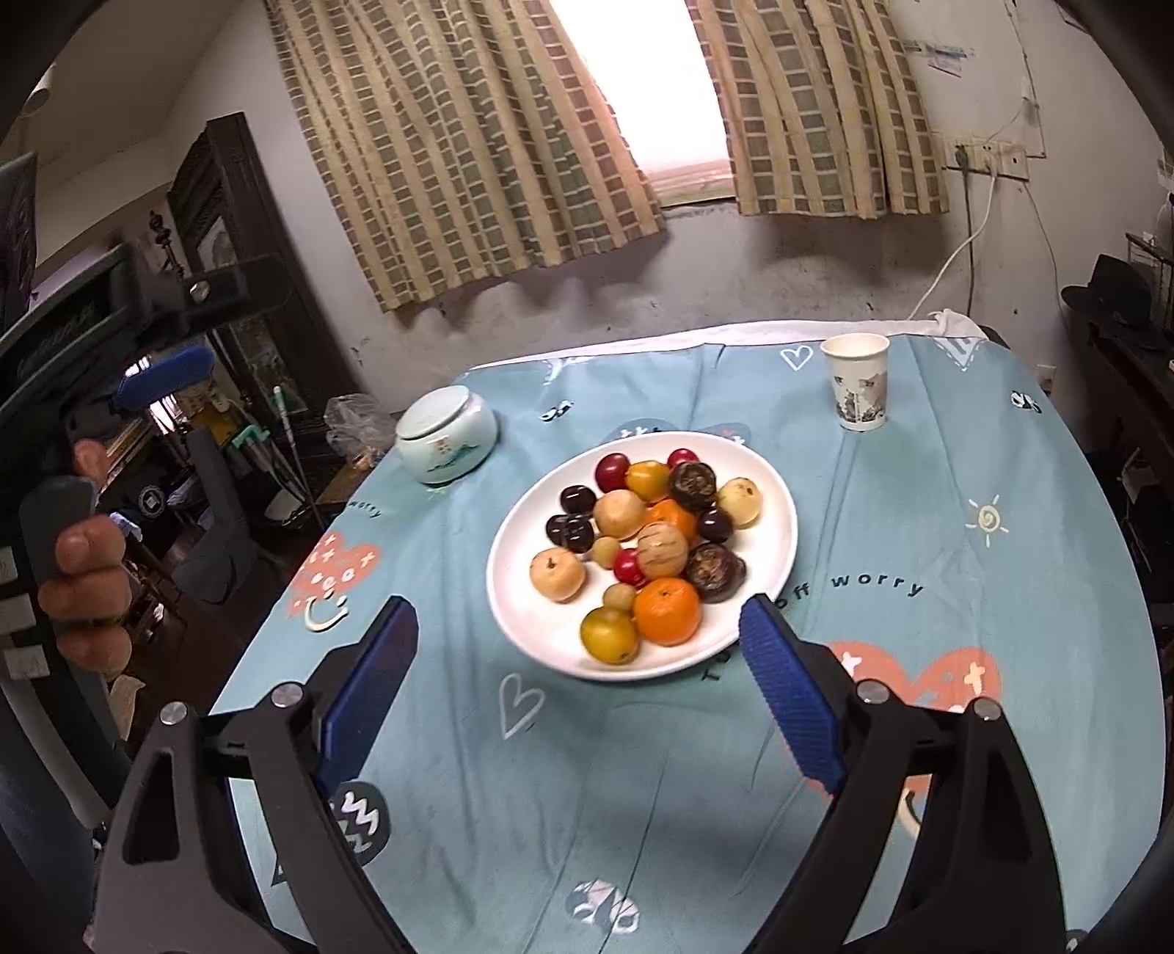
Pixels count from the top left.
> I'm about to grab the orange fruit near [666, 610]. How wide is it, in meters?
0.046
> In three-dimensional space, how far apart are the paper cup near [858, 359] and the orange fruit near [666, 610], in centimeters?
28.1
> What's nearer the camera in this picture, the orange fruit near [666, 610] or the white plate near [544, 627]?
orange fruit
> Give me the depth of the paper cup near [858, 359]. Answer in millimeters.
342
